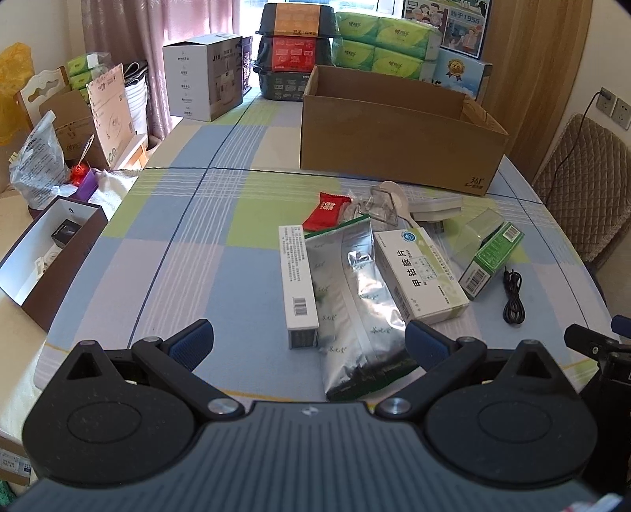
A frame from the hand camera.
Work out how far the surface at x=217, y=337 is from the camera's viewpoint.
Roughly 0.258 m.
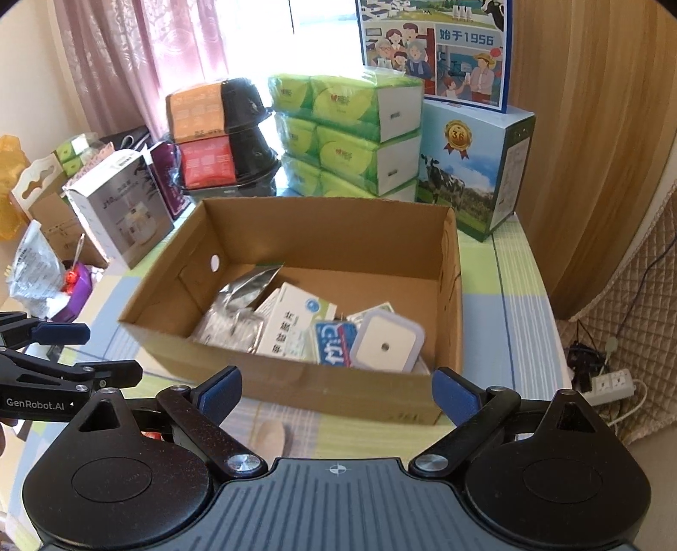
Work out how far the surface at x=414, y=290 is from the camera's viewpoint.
Roughly 0.433 m.
